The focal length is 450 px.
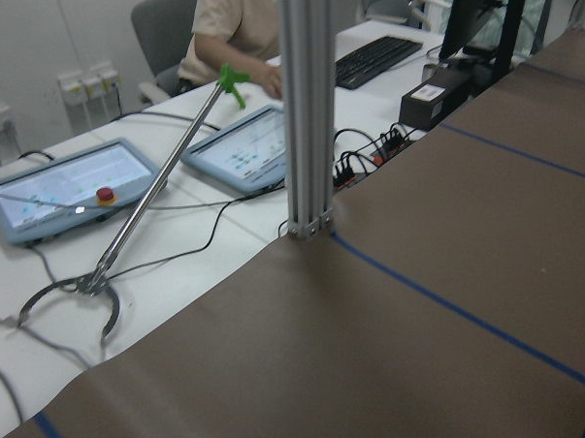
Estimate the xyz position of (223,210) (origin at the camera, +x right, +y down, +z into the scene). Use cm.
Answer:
(-12.8, -1.5, 83.5)

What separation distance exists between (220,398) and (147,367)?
88 millimetres

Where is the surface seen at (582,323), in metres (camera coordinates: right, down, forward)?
(0.330, 0.119, 0.511)

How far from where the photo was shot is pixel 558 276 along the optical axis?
0.564 m

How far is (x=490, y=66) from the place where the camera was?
4.043 ft

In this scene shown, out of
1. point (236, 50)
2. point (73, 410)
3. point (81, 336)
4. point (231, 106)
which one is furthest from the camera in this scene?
point (236, 50)

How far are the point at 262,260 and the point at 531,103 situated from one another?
0.700m

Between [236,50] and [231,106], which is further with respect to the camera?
[236,50]

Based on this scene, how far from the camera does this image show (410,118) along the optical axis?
1056mm

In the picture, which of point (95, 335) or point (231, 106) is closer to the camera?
point (95, 335)

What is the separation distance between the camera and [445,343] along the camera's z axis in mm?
491

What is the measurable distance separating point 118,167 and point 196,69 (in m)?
0.606

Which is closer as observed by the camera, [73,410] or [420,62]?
[73,410]

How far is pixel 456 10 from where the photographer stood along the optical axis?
3.200ft

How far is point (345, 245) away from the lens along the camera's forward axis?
60.8cm

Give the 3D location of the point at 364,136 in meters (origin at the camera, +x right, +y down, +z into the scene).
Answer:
(0.164, -0.189, 1.030)

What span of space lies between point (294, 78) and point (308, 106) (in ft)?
0.125

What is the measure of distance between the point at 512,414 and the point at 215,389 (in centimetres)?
29.0

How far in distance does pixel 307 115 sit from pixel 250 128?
0.547 metres

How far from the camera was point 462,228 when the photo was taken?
63.5 cm

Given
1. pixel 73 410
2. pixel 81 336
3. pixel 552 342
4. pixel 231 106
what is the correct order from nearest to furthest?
pixel 73 410 < pixel 552 342 < pixel 81 336 < pixel 231 106

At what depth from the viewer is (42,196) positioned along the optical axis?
0.837 m

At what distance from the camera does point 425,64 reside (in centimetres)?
123.7
